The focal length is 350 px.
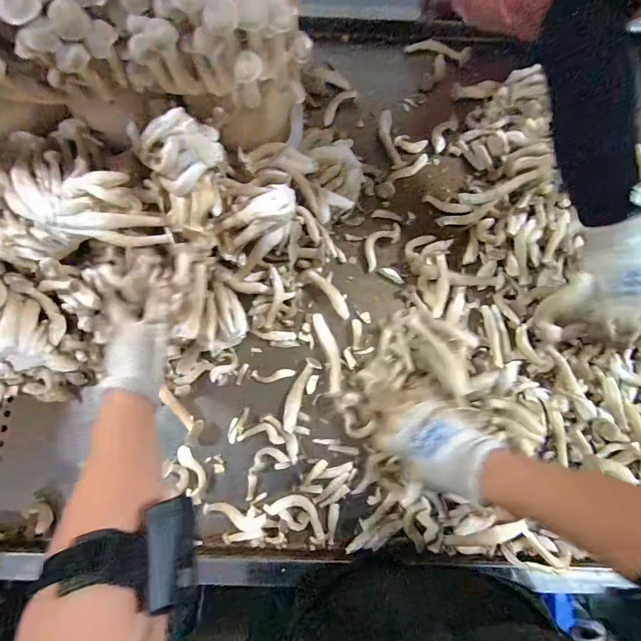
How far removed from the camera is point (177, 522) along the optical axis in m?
0.27

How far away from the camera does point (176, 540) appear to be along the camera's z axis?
257 mm

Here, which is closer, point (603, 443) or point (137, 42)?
point (137, 42)

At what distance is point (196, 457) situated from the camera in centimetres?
48.1

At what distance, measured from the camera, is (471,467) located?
371mm

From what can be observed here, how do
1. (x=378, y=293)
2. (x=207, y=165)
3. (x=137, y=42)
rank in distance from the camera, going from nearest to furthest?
1. (x=137, y=42)
2. (x=207, y=165)
3. (x=378, y=293)

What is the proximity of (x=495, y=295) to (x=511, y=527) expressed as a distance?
31.9 centimetres

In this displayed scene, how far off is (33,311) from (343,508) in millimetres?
476

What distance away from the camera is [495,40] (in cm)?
57.2

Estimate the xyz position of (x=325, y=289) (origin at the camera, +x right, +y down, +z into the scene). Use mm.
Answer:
(7, -46, 519)

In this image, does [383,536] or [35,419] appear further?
[35,419]

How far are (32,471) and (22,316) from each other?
23.5 centimetres

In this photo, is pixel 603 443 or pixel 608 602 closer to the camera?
pixel 608 602

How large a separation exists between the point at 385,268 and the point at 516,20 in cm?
42.0

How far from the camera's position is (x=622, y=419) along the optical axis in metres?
0.48

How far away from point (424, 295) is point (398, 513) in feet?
0.99

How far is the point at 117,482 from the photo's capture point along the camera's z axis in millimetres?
312

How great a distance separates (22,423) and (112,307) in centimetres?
26.1

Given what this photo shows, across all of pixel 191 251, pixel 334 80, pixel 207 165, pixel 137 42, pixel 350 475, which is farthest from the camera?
pixel 334 80

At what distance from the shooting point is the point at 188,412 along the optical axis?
49.1 cm

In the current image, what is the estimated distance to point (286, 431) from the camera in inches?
19.00

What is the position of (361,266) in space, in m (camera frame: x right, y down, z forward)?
(0.063, -0.084, 0.547)

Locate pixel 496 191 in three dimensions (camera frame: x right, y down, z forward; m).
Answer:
(0.275, -0.201, 0.553)
